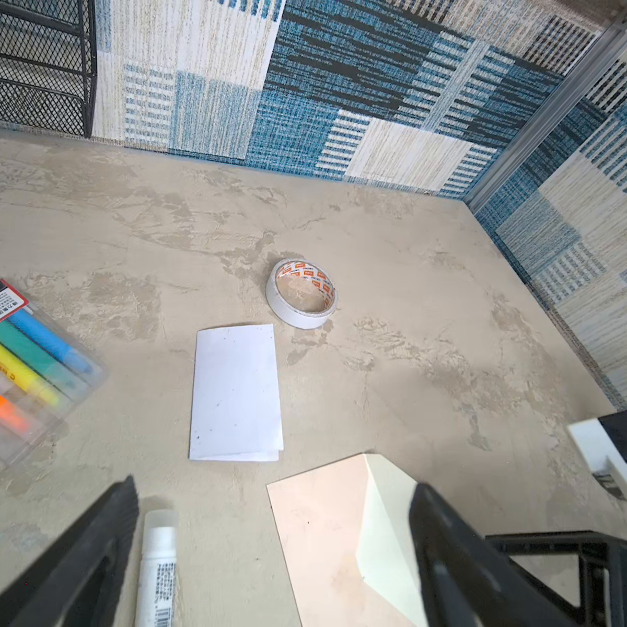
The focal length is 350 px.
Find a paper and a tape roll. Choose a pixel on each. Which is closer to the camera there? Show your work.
Paper: at (236, 432), depth ≈ 32.1 cm
Tape roll: at (299, 318), depth ≈ 42.4 cm
Compare the depths: 32.1 < 42.4
Answer: paper
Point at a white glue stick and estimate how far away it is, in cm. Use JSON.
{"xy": [156, 580], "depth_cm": 24.0}
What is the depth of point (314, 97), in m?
0.572
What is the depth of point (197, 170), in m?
0.548
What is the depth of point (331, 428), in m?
0.374
